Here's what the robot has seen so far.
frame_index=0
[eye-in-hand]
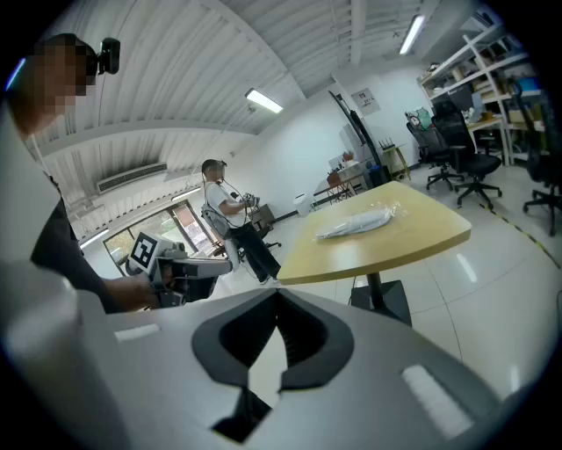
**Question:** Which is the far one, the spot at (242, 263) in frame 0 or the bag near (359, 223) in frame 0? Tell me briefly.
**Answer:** The more distant is the spot at (242, 263) in frame 0.

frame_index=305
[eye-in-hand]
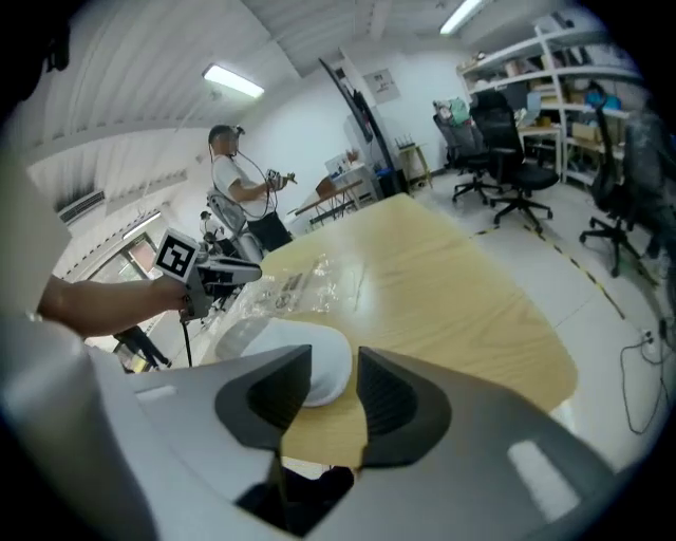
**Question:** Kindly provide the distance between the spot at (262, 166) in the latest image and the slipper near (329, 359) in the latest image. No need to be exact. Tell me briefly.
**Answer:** About 387 cm apart.

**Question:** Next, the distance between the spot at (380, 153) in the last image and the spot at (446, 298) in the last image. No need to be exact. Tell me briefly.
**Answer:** About 277 cm, straight-line.

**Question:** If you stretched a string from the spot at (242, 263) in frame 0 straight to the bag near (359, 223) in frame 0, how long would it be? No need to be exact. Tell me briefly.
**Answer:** I get 280 cm.

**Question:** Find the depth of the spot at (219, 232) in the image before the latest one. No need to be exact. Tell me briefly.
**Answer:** 135 cm.

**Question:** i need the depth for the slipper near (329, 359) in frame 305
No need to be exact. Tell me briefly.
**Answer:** 18 cm or so.

